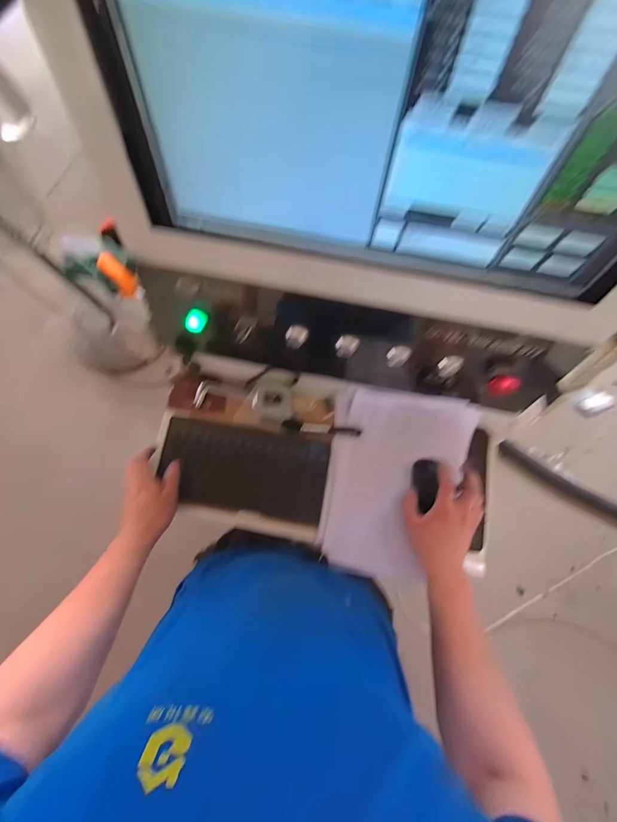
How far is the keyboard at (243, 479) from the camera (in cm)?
58.5
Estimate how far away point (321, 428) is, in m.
0.585
